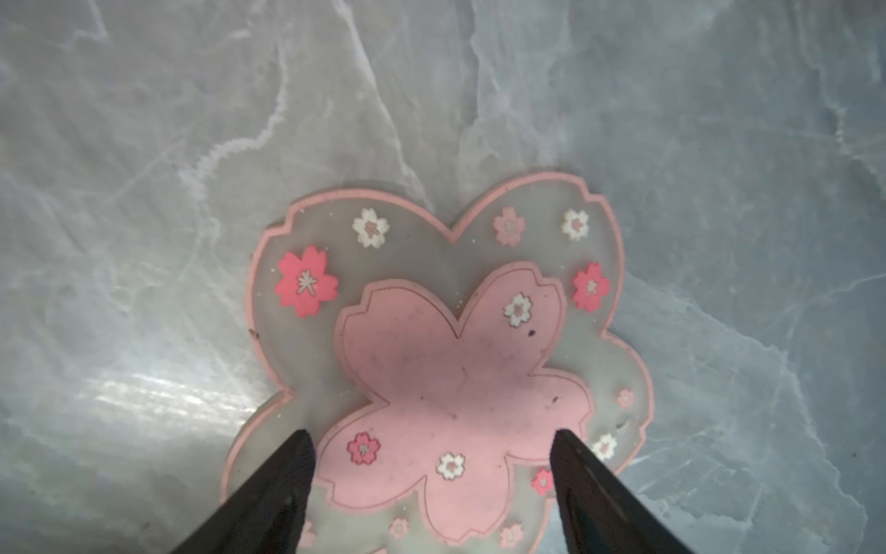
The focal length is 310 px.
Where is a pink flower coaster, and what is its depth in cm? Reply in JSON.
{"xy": [435, 343], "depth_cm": 10.0}
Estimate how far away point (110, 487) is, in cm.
9.0
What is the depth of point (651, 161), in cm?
10.5
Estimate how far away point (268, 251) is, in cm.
8.6
